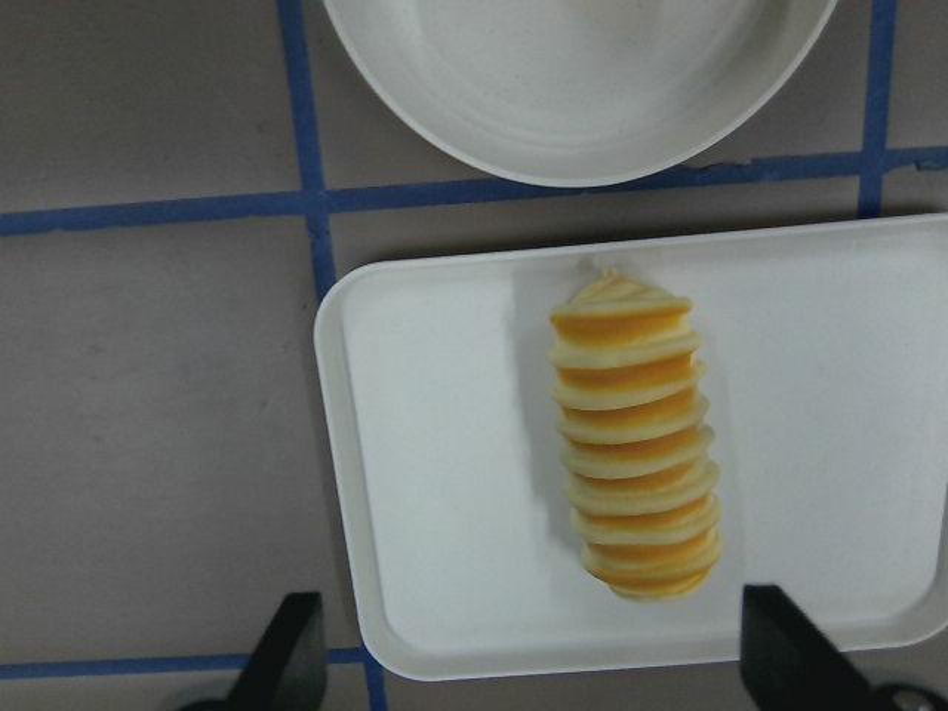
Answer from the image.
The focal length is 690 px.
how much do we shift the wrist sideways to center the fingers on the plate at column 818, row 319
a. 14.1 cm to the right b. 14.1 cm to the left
a.
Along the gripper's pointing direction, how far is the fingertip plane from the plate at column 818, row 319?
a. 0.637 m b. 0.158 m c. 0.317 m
b.
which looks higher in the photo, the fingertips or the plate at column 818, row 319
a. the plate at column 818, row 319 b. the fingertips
a.
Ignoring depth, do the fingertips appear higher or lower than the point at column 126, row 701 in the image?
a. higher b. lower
a.
